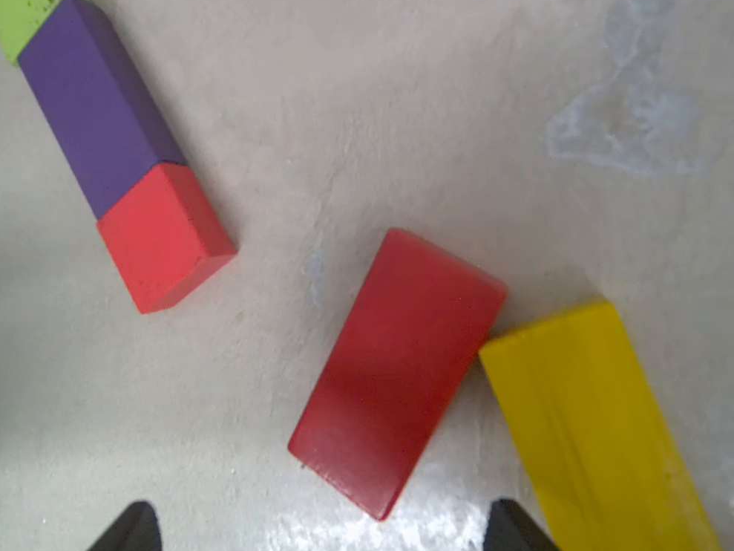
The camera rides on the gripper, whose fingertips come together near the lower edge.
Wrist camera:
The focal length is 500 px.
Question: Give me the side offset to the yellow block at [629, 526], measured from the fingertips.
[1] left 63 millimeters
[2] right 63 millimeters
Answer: 2

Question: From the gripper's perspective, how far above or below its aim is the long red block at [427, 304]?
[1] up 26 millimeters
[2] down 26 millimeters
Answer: 1

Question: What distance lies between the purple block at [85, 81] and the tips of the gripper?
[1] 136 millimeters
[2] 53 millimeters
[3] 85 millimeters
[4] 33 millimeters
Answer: 1

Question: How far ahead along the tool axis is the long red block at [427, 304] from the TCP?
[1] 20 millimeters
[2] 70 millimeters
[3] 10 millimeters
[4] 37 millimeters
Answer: 4

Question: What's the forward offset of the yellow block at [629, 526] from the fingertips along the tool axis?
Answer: 6 millimeters

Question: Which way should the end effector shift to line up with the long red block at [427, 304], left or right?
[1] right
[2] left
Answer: 1

